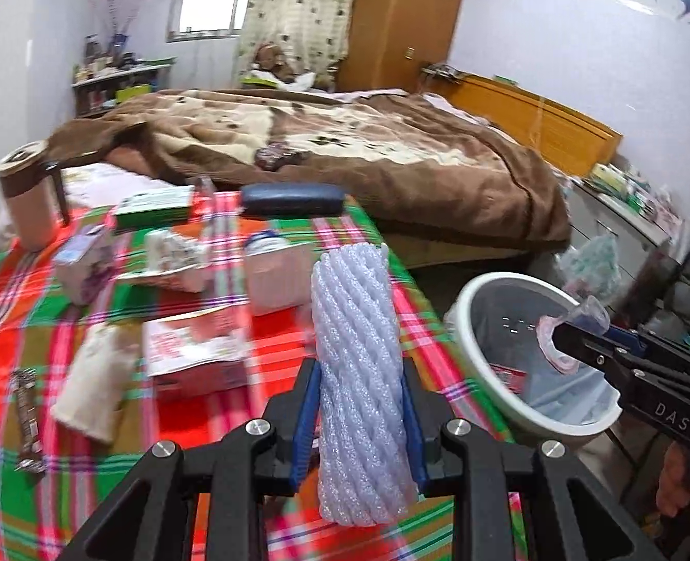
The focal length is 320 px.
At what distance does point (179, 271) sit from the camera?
0.785 feet

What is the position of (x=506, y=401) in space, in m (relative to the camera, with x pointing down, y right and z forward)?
(0.102, 0.134, 0.229)

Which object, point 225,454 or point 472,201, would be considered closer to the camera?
point 225,454

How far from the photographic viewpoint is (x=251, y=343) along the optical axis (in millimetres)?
246

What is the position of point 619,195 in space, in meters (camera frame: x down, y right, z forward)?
(-0.316, 0.997, 0.805)

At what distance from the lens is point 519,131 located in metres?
1.346

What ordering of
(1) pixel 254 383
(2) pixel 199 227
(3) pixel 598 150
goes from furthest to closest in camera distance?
(3) pixel 598 150 > (2) pixel 199 227 > (1) pixel 254 383

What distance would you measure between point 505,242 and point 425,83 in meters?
1.550

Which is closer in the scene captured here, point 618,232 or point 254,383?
point 254,383

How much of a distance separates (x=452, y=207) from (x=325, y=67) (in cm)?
223.7

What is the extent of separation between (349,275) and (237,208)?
12.78 inches

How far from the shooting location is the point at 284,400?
0.091 metres

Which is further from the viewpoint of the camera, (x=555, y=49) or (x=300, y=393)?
(x=555, y=49)

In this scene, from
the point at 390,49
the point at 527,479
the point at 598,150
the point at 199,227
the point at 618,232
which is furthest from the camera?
the point at 390,49

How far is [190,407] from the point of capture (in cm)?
19.3

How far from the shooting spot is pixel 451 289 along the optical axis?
1.159 meters

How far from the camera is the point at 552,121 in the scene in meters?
1.153

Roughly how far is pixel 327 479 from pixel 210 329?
0.497 ft

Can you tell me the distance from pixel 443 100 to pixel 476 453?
2.035 metres

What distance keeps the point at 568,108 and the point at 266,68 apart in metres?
2.130

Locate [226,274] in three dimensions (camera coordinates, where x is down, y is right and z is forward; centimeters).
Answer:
(-0.6, -11.8, 30.3)

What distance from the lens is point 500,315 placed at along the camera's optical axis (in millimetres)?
395

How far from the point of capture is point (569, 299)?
359 millimetres
